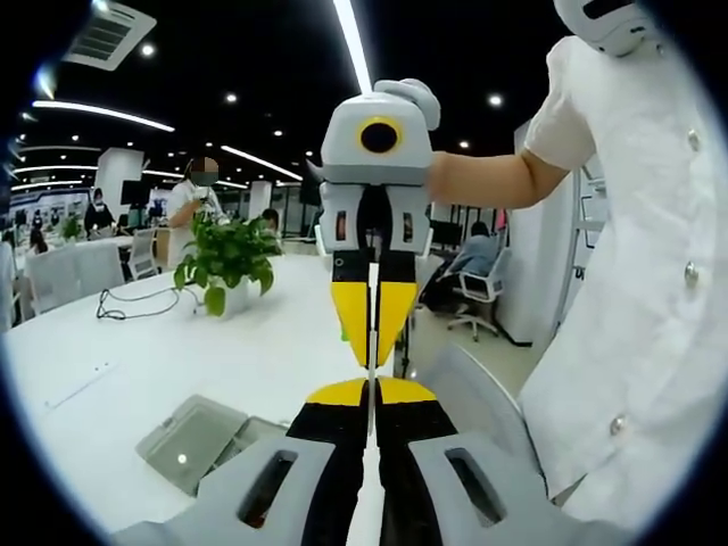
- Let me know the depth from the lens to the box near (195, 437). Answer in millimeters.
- Approximately 201 millimeters.
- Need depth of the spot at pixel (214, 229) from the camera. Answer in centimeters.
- Approximately 59.8 centimeters.
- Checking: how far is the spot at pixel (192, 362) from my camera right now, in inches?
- Approximately 15.3 inches.
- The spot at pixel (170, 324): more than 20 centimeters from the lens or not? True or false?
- True.
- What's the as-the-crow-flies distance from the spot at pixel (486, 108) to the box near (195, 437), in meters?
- Approximately 3.912 meters.
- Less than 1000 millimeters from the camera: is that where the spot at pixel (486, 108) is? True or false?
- False.
